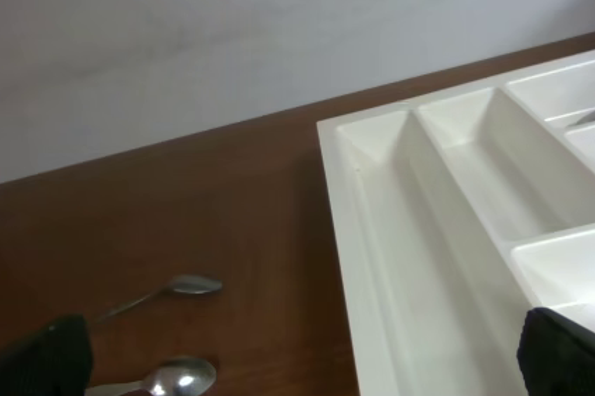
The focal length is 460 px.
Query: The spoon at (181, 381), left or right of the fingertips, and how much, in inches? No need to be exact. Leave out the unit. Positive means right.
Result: -3
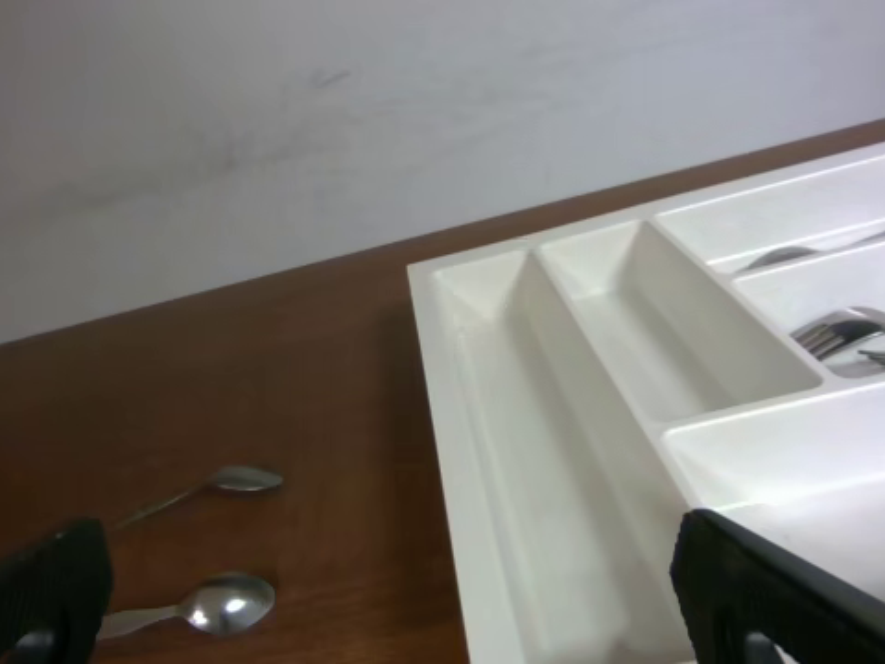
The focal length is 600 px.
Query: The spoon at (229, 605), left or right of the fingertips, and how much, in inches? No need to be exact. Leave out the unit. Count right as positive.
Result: -3
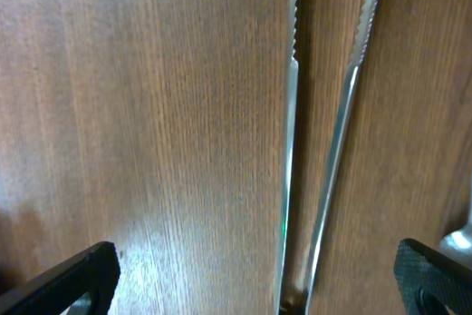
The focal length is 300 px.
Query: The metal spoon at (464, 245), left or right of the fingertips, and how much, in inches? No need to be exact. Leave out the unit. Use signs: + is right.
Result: 5
